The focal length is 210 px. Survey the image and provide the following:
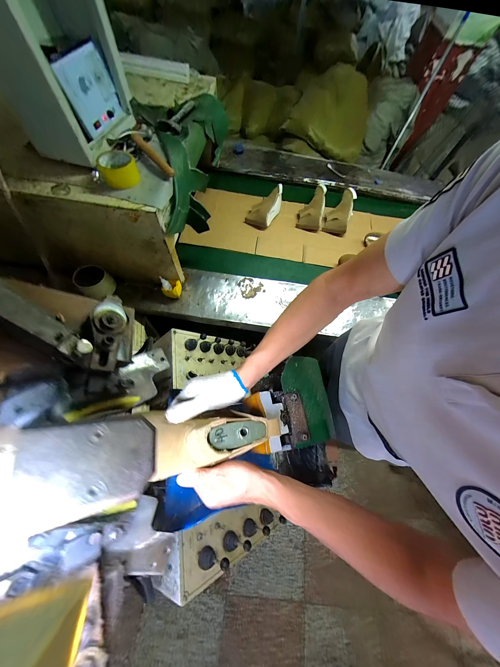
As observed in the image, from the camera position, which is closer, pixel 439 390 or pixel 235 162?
pixel 439 390

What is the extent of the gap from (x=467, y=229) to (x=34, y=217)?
3.162ft

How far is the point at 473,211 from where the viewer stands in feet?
0.617

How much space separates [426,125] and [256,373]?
2.557m

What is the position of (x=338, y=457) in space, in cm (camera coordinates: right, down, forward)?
(56.7, 79.1, 134.8)

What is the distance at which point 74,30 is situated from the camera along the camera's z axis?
1.946ft

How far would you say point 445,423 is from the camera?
216 mm

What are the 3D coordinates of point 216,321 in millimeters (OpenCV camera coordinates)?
(-136, -49, 869)

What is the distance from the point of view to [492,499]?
18.2 centimetres

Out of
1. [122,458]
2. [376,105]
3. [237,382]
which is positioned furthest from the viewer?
[376,105]

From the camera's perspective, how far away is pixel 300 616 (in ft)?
3.358

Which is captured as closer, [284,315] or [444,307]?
[444,307]

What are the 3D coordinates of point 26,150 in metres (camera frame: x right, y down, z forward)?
(-0.635, -0.519, 0.600)

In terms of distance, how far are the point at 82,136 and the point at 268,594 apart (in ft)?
6.391

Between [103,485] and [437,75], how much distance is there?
2667 millimetres

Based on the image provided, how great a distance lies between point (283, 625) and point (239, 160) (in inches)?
96.37

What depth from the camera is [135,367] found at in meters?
0.392

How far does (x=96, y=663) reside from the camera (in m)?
0.189

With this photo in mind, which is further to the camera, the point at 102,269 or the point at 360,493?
the point at 360,493

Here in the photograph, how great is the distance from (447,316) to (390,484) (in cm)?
146.4

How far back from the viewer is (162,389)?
0.650 metres

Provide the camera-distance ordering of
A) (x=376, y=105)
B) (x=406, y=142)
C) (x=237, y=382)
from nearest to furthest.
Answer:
(x=237, y=382) < (x=376, y=105) < (x=406, y=142)

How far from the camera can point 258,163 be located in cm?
135.9
